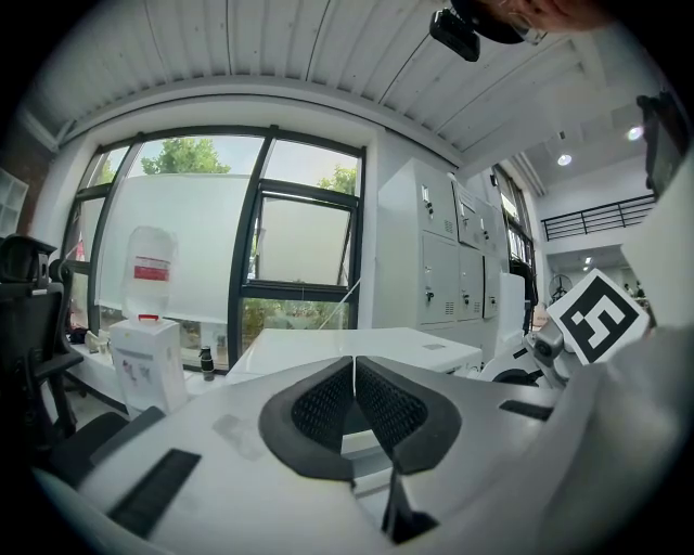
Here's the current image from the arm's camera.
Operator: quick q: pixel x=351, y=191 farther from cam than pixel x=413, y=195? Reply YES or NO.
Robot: YES
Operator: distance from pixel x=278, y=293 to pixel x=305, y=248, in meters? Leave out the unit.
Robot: 0.44
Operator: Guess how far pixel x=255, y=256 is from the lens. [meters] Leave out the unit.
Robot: 1.21
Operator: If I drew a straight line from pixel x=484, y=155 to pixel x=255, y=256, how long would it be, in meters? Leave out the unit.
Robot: 2.63
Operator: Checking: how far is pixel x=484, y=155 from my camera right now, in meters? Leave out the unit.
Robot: 1.31
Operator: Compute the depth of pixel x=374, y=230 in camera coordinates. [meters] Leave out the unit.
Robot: 1.16
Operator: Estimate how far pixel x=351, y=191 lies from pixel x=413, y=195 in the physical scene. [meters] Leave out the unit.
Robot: 0.86
